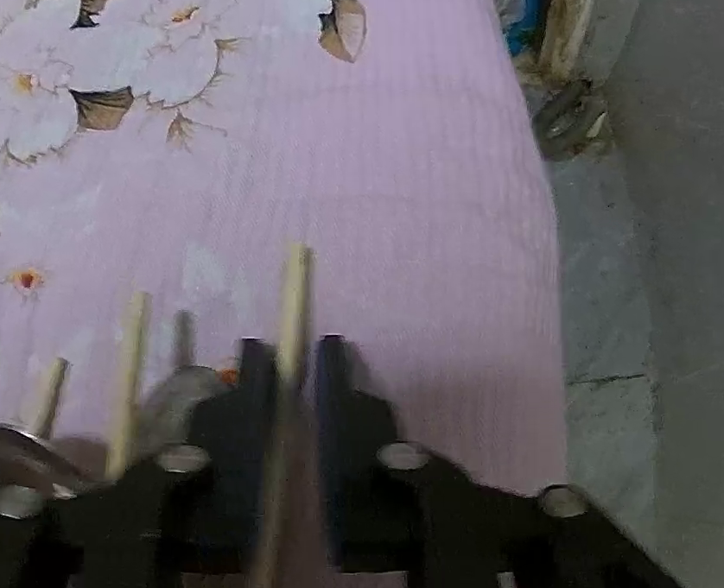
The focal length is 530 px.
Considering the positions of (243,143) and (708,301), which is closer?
(243,143)

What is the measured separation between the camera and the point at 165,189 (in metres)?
0.15

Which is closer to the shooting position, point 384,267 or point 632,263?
point 384,267

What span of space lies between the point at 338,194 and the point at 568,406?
0.81 metres

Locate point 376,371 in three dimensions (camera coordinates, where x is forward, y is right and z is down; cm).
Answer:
(12.8, 0.4, 1.9)

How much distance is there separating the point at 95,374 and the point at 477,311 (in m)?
0.10

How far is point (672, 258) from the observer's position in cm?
76.9

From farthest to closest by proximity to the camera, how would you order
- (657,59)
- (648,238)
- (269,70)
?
(648,238), (657,59), (269,70)

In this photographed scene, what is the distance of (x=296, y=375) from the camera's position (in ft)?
0.41

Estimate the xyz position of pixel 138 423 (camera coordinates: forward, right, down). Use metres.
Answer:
(0.117, -0.052, 0.033)

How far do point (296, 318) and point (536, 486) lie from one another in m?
0.07

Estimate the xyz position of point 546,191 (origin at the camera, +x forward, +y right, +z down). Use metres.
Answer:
(0.154, 0.057, -0.029)

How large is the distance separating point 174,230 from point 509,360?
0.316 ft

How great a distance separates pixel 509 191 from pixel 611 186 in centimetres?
91.1

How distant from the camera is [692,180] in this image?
2.236 feet

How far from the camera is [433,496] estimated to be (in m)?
0.08

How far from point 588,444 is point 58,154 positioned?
87.2cm

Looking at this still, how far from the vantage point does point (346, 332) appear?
0.427ft

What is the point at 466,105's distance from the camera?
0.15m

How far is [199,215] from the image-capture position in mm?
143

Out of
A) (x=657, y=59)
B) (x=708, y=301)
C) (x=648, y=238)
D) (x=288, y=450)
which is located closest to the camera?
(x=288, y=450)

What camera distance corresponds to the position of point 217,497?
0.08 metres

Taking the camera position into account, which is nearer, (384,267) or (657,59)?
(384,267)
